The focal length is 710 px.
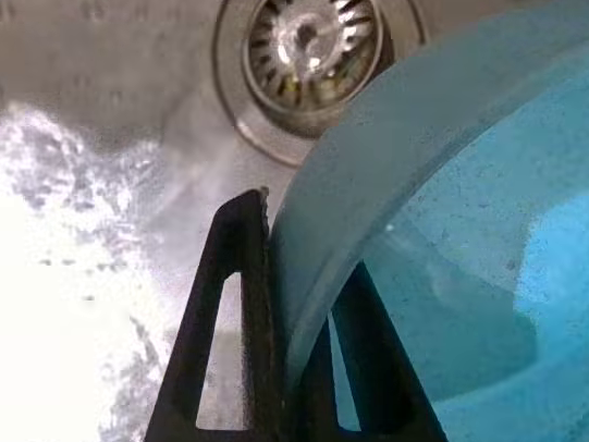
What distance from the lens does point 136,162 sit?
352 mm

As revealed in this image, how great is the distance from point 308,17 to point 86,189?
0.141m

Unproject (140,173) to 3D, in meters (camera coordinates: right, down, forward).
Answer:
(-0.078, -0.024, 0.353)

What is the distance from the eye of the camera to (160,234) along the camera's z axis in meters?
0.358

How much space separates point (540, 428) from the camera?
0.577 feet

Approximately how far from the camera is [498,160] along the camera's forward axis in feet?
0.513

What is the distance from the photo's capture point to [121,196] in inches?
13.83

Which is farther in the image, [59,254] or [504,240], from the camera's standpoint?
[59,254]

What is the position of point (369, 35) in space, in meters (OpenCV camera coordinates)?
(0.037, -0.095, 0.376)

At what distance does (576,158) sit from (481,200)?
0.020 meters

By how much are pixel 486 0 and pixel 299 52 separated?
0.107 meters

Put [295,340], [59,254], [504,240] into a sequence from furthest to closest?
[59,254], [504,240], [295,340]

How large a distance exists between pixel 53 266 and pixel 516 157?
251mm

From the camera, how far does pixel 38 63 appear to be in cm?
33.0

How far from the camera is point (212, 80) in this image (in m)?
0.357

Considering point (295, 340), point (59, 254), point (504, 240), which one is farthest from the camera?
point (59, 254)

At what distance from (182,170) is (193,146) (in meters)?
0.013

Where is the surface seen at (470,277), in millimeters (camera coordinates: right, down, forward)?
(40, 13, 169)

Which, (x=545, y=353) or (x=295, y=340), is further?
(x=545, y=353)

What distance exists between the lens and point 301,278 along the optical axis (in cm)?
10.7

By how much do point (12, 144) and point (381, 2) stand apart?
0.199m

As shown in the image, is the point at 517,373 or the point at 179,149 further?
the point at 179,149

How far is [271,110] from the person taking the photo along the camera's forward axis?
367 mm
